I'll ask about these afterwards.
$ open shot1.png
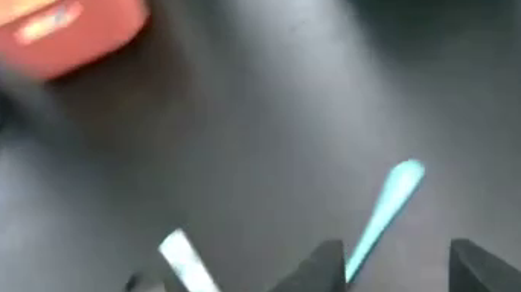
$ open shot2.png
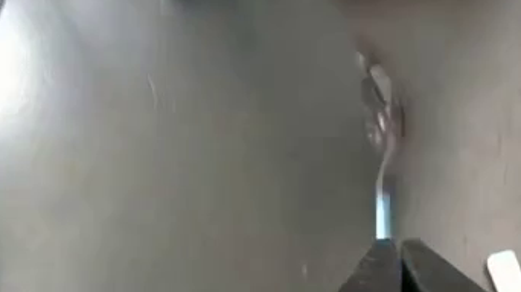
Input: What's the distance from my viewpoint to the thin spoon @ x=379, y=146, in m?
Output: 0.239
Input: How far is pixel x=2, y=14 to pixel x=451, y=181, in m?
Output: 0.291
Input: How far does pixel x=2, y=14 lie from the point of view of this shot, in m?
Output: 0.345
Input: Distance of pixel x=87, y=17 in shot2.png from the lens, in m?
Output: 0.326
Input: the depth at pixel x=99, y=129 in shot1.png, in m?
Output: 0.456
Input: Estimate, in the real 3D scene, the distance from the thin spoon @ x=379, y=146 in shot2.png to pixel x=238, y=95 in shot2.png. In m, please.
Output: 0.082
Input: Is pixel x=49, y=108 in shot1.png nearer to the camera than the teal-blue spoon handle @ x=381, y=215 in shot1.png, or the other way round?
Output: teal-blue spoon handle @ x=381, y=215 in shot1.png
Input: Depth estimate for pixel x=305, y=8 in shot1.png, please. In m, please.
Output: 0.451
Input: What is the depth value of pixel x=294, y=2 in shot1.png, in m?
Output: 0.460
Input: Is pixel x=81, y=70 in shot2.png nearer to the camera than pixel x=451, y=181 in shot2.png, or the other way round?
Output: pixel x=451, y=181 in shot2.png
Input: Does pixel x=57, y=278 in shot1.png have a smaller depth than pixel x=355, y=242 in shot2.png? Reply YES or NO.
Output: NO
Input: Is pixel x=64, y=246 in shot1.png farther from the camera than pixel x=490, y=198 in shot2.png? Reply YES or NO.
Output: YES
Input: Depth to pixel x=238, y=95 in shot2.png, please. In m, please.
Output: 0.273
